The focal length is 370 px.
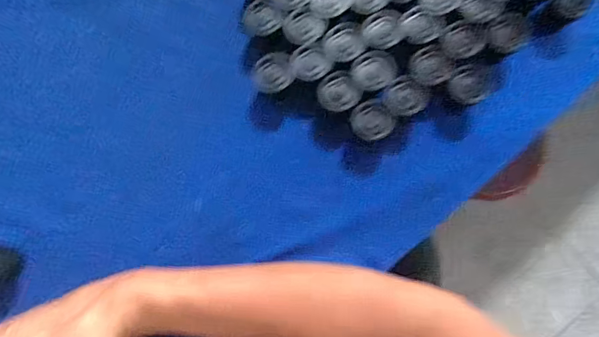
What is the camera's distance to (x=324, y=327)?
0.258m

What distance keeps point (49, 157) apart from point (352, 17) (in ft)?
1.017

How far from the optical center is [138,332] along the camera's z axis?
0.248 m

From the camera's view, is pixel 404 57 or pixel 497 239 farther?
pixel 497 239

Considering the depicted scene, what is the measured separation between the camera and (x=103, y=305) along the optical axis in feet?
0.803

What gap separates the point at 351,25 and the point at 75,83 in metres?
0.274

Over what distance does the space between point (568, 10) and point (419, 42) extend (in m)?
0.150

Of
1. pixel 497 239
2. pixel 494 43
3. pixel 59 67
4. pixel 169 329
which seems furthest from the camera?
pixel 497 239

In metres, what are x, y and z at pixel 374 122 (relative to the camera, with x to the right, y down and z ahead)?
(0.065, -0.040, 0.318)

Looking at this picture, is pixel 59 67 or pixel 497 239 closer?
pixel 59 67

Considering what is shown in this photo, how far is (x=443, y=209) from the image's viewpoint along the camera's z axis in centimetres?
33.8

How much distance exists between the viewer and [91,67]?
1.194ft

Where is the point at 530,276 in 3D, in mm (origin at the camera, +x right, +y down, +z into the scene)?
(666, 310, 1051)

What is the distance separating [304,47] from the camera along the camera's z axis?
33.4 cm

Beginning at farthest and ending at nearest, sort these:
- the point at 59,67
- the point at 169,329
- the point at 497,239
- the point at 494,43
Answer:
the point at 497,239, the point at 59,67, the point at 494,43, the point at 169,329

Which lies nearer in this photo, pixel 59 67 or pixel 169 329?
pixel 169 329

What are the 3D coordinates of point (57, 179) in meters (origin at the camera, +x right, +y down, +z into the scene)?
(-0.224, 0.010, 0.339)

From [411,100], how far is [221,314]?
23.2cm

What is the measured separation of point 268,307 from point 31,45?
0.343 metres

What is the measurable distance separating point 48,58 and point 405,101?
0.347m

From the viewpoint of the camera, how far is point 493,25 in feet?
1.084

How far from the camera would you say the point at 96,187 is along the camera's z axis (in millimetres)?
344

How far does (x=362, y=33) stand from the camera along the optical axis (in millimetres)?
334
